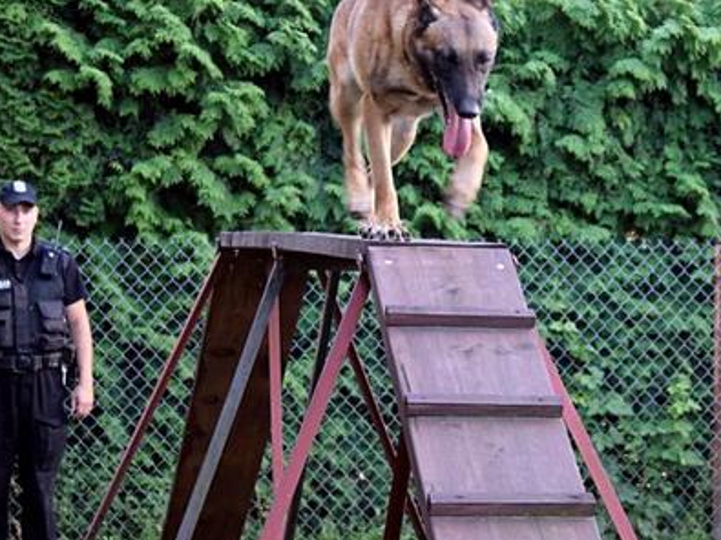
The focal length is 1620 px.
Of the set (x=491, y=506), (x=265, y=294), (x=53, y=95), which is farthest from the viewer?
(x=53, y=95)

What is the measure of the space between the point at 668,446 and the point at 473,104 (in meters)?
5.09

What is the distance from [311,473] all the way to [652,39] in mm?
3263

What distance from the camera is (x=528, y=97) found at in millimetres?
9593

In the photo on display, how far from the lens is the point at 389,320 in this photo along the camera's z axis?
5.04 m

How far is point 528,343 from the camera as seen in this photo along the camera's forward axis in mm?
5200

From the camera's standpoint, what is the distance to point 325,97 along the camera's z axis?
30.9ft

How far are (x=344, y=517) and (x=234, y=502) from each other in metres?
2.15

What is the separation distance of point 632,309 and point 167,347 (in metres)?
2.78

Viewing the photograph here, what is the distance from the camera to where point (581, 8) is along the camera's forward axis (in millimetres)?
9584

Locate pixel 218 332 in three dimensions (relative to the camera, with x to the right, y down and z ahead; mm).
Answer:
(-606, 268, 6929)

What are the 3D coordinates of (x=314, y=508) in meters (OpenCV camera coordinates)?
(-0.27, 1.39, 9.51)

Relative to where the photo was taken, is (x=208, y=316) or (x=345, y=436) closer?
(x=208, y=316)

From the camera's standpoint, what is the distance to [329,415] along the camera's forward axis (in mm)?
9443

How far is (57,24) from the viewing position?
29.4 ft

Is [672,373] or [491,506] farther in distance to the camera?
[672,373]

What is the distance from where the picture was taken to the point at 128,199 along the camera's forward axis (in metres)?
9.11

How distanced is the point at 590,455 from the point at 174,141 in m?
4.42

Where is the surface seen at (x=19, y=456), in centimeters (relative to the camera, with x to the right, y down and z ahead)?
(-176, 97, 844)

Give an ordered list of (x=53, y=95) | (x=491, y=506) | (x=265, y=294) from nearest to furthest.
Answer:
1. (x=491, y=506)
2. (x=265, y=294)
3. (x=53, y=95)

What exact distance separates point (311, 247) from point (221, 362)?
1384 mm

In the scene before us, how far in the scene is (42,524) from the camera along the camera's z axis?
8.40 meters

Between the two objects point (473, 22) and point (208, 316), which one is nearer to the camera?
point (473, 22)
